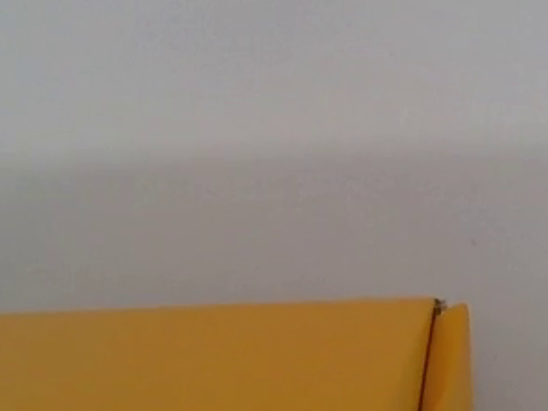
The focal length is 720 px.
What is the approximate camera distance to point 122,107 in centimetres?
25.6

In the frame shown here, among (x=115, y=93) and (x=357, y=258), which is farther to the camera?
(x=115, y=93)

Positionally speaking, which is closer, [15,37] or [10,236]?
[10,236]

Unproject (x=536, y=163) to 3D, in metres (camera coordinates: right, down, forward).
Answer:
(0.075, -0.012, 0.202)

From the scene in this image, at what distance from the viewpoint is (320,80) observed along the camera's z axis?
0.237 meters

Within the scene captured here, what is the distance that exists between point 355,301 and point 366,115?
0.201 ft

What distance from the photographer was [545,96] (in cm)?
21.0

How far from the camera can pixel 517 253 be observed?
192mm

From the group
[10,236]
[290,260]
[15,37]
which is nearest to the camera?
[290,260]

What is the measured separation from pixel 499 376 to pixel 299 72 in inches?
4.61

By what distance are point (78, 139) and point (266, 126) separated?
0.066 metres

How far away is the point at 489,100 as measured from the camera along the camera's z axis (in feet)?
0.706

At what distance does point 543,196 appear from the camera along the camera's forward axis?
19.7 cm

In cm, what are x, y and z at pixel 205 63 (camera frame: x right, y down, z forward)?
(-2.2, -4.7, 25.4)

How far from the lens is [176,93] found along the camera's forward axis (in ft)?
0.826

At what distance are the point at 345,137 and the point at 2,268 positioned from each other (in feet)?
0.384

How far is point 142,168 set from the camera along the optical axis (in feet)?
0.795

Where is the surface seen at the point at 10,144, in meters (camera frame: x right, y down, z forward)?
(-0.089, -0.020, 0.263)

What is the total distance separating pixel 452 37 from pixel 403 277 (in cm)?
8.1

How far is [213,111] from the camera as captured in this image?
24.4 centimetres

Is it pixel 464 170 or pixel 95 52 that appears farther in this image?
pixel 95 52

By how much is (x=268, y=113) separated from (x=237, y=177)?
24mm

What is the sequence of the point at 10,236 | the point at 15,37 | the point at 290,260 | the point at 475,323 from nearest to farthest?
the point at 475,323 < the point at 290,260 < the point at 10,236 < the point at 15,37
